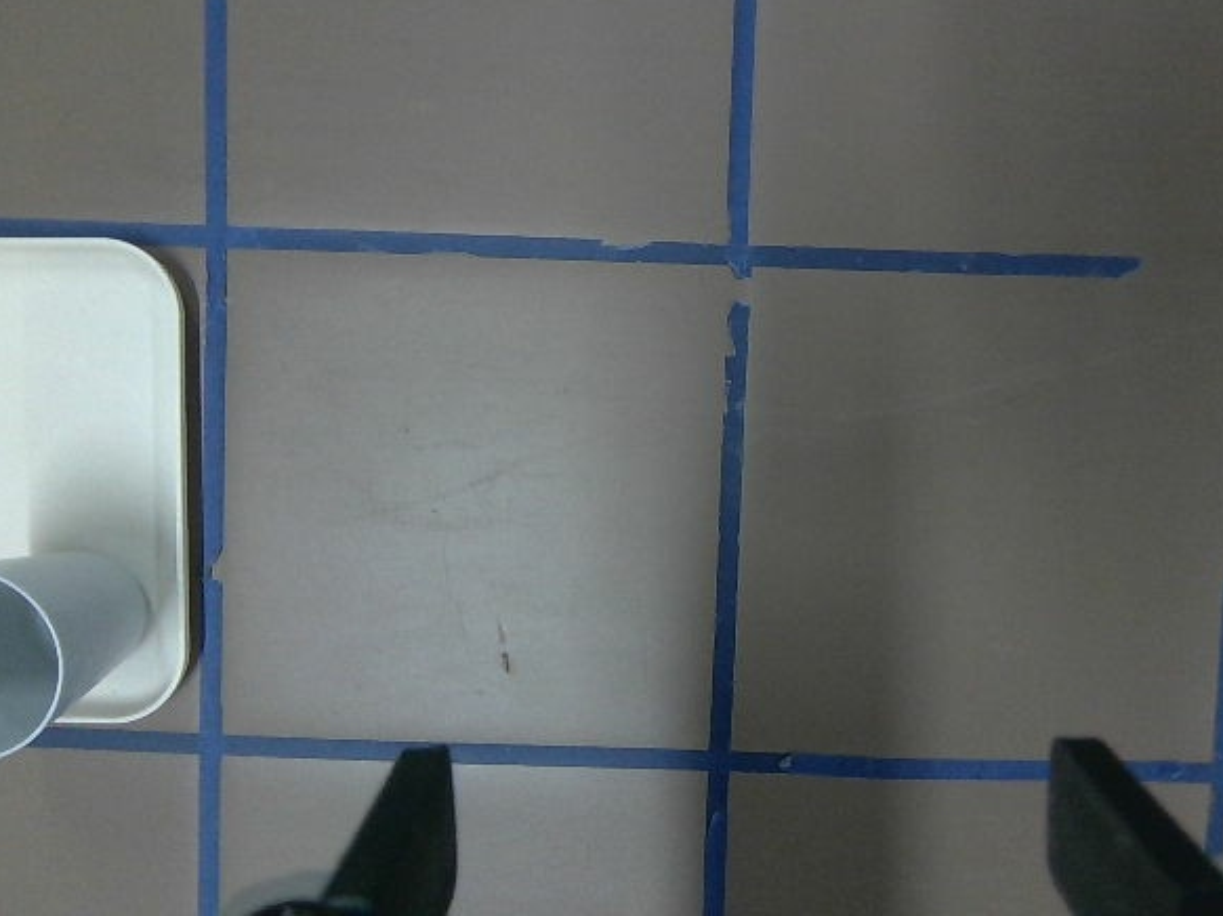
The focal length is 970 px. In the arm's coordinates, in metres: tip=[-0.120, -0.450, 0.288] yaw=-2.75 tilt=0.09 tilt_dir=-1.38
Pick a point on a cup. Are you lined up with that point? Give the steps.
Cup: pixel (68, 610)
Spot straight below the gripper: (691, 523)
Gap right in the image ≈ -0.253 m
Gap up in the image ≈ -0.021 m
Image right, in the arm's axes = (cos(yaw), sin(yaw)) = (cos(-2.75), sin(-2.75)) = (-0.924, -0.382)
Image up, in the arm's axes = (-sin(yaw), cos(yaw)) = (0.382, -0.924)
Move = gap right × image right + gap up × image up = -0.253 × (-0.924, -0.382) + (-0.021) × (0.382, -0.924) = (0.226, 0.116) m
New position = tip + move = (-0.120, -0.450) + (0.226, 0.116) = (0.106, -0.334) m
Distance to move = √(0.226² + 0.116²) = 0.254 m
Lined up (within 0.02 m)? 0.254 ≥ 0.02, so no
